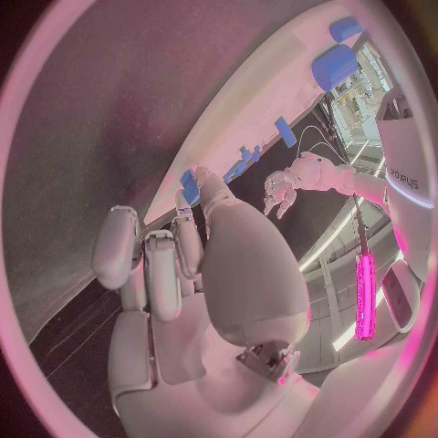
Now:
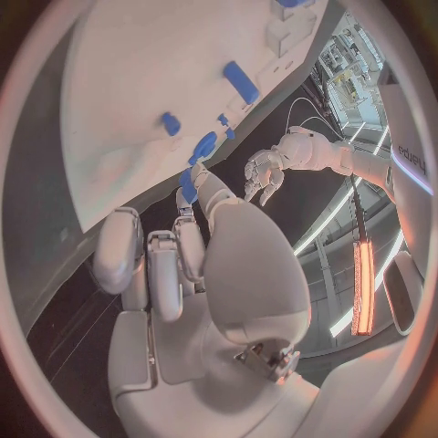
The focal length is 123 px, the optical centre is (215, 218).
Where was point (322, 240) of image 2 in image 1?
[326, 258]
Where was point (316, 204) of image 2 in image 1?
[321, 223]
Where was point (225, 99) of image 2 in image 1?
[264, 135]
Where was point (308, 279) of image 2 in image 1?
[311, 294]
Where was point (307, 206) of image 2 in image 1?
[313, 224]
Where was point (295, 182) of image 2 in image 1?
[304, 203]
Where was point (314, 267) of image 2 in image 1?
[318, 285]
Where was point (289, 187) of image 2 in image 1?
[297, 205]
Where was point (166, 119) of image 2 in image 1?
[245, 154]
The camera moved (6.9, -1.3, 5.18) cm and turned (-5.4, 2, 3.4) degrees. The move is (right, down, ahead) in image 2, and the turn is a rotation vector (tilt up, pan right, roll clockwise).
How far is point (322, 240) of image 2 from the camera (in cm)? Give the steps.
Match in image 1: (326, 258)
Lens distortion: too large to triangulate
Depth ≈ 202.7 cm
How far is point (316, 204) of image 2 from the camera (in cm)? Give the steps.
Match in image 1: (321, 223)
Lens distortion: too large to triangulate
Depth ≈ 102.5 cm
